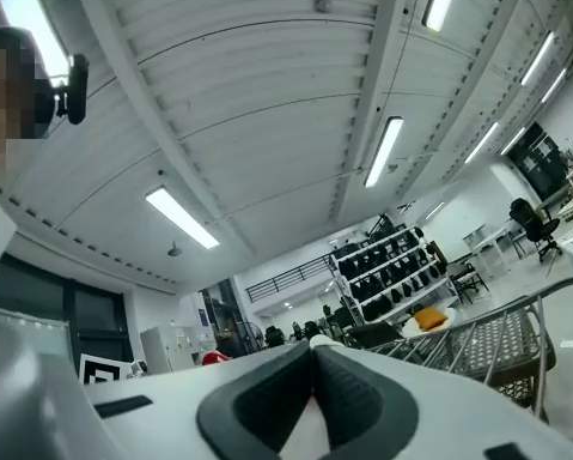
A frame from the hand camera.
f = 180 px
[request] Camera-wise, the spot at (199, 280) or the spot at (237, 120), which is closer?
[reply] the spot at (237, 120)
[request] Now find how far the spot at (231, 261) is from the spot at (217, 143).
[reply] 2.65 m
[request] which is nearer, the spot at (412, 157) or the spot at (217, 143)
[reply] the spot at (217, 143)
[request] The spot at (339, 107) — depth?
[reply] 1.81 m
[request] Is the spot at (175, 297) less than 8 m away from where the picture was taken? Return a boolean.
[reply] true
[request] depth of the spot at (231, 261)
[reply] 3.82 m
